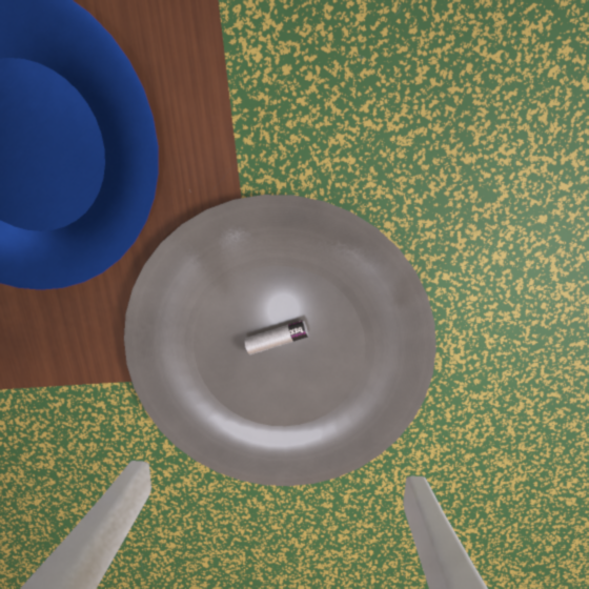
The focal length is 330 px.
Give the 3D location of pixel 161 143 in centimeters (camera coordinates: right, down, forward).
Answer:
(-9.9, -11.2, 24.8)

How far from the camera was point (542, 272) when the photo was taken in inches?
10.28

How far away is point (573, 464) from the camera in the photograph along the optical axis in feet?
0.986

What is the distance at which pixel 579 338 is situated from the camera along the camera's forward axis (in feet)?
0.894

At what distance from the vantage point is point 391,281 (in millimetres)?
254

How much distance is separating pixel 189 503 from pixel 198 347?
167 millimetres

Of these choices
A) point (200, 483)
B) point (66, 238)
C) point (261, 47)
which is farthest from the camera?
point (200, 483)

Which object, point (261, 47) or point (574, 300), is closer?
point (261, 47)

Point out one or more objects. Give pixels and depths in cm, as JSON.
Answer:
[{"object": "plate", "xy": [293, 386], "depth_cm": 28.7}, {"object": "battery", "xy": [276, 337], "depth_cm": 26.2}]

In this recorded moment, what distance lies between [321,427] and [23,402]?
0.895 ft

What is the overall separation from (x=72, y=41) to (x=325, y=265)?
23.0 centimetres

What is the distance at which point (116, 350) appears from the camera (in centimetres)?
29.0

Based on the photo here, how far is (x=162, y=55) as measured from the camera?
0.769 ft

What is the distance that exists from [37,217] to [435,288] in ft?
1.046

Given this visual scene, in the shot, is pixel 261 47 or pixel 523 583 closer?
pixel 261 47

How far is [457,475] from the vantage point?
0.308 meters

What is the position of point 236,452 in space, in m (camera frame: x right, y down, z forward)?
(-0.052, 0.140, 0.296)

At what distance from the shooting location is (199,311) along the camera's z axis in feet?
0.899
